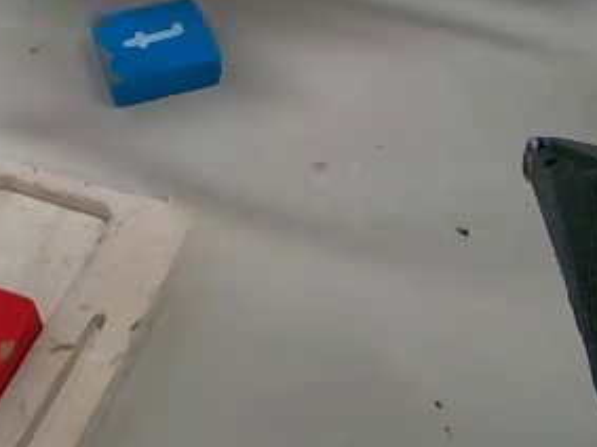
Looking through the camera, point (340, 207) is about 0.20 metres away.
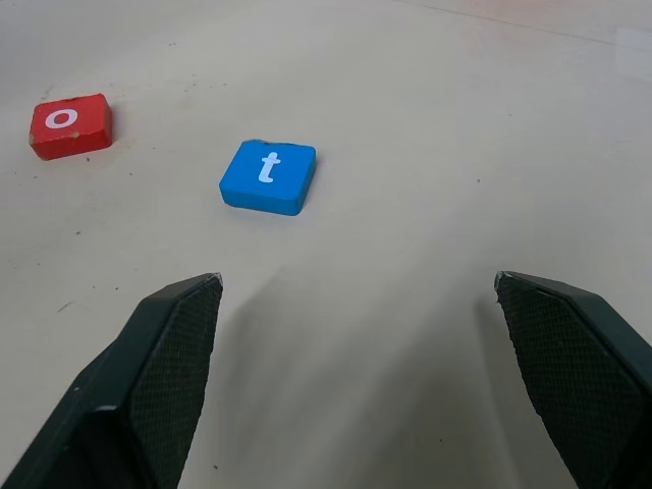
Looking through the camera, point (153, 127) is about 0.18 metres away.
